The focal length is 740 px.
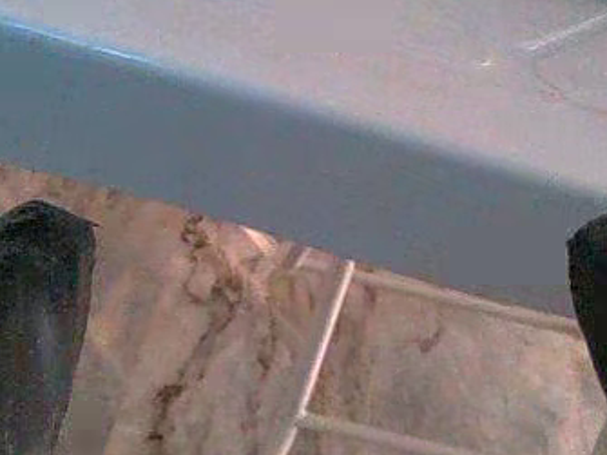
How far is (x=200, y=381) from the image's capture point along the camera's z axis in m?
0.970

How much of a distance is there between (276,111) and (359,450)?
2.811 ft

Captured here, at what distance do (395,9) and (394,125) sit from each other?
0.052 m

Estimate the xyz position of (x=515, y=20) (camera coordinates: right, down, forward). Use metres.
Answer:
(0.063, -0.061, 0.215)

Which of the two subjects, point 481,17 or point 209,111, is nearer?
point 209,111

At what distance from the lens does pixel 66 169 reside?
7.19 inches

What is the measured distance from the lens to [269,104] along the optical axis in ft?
0.541

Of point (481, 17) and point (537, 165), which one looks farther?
point (481, 17)

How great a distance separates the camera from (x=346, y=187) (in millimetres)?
177

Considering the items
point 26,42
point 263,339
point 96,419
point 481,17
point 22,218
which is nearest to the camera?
point 22,218

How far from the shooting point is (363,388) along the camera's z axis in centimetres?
101.8

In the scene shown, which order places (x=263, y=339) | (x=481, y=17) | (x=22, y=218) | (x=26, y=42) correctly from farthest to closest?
(x=263, y=339)
(x=481, y=17)
(x=26, y=42)
(x=22, y=218)

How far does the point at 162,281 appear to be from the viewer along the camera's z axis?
41.75 inches

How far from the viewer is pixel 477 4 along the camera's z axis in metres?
0.216

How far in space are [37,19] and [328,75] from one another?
2.68 inches

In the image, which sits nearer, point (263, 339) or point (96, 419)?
point (96, 419)

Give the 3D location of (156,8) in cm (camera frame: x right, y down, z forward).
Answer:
(-3.6, -5.3, 17.4)

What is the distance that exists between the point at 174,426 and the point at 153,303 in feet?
0.612

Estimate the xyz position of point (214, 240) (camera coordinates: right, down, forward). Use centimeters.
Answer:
(-13.9, 2.0, 113.8)

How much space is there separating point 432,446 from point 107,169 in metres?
0.838

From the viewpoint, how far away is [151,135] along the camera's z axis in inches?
6.80

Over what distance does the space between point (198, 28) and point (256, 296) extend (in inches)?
36.50

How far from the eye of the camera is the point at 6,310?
70 millimetres
